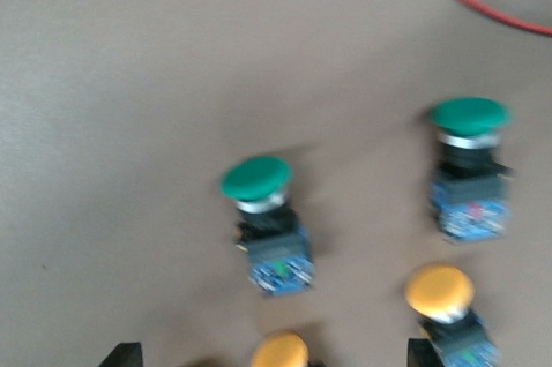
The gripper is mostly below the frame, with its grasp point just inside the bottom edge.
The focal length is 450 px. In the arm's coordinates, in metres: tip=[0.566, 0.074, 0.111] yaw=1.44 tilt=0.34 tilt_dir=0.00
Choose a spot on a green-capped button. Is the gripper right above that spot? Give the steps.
Green-capped button: pixel (254, 179)
Spot straight below the gripper: (279, 223)
Error right in the image ≈ -0.012 m
Error up in the image ≈ 0.027 m
Image right, in the arm's axes = (cos(yaw), sin(yaw)) = (cos(1.44), sin(1.44)) = (0.130, 0.991)
Image up, in the arm's axes = (-sin(yaw), cos(yaw)) = (-0.991, 0.130)
Move = error right × image right + error up × image up = -0.012 × (0.130, 0.991) + 0.027 × (-0.991, 0.130) = (-0.028, -0.008) m
Goal = tip + move = (0.566, 0.074) + (-0.028, -0.008) = (0.538, 0.066) m
Distance to move = √((-0.028)² + (-0.008)²) = 0.029 m
Lined up (within 0.02 m)? 0.029 ≥ 0.02, so no
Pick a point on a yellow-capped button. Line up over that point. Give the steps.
Yellow-capped button: pixel (281, 358)
Spot straight below the gripper: (279, 223)
Error right in the image ≈ -0.004 m
Error up in the image ≈ -0.103 m
Image right, in the arm's axes = (cos(yaw), sin(yaw)) = (cos(1.44), sin(1.44)) = (0.130, 0.991)
Image up, in the arm's axes = (-sin(yaw), cos(yaw)) = (-0.991, 0.130)
Move = error right × image right + error up × image up = -0.004 × (0.130, 0.991) + (-0.103) × (-0.991, 0.130) = (0.102, -0.017) m
Goal = tip + move = (0.566, 0.074) + (0.102, -0.017) = (0.668, 0.057) m
Distance to move = √(0.102² + (-0.017)²) = 0.103 m
Lined up already (within 0.02 m)? 0.103 ≥ 0.02, so no
